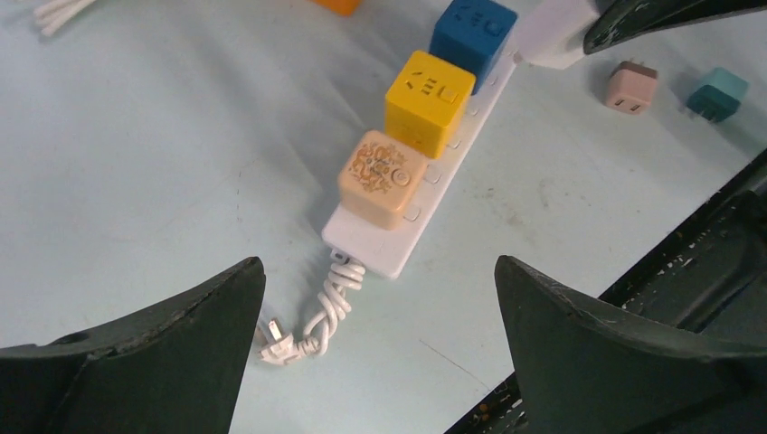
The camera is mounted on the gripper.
Rejecting the object shown higher in the frame, which of the power strip near [376, 246] or the blue cube plug near [472, 29] would be chosen?
A. the blue cube plug
B. the power strip
B
Plotting raw top-origin pixel (x, y) centers on a standard y-up chart, which point sits nearer the chart's top, the power strip near [376, 246] or the blue cube plug near [472, 29]?
A. the blue cube plug
B. the power strip
B
Which gripper side, right or left, should face the blue cube plug near [472, 29] for a sideways push, as the camera sees it?
A. right
B. left
A
